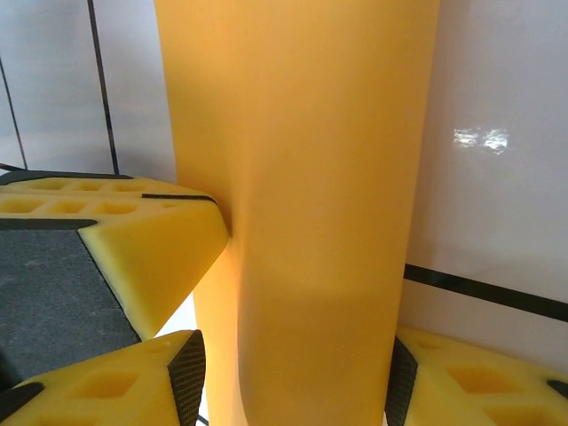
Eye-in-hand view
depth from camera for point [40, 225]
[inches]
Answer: 3.1
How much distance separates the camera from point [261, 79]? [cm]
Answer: 7.4
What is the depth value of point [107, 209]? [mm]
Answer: 97
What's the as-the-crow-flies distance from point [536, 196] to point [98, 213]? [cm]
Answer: 10.1
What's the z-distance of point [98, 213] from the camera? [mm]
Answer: 93
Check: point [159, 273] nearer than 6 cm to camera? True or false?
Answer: false
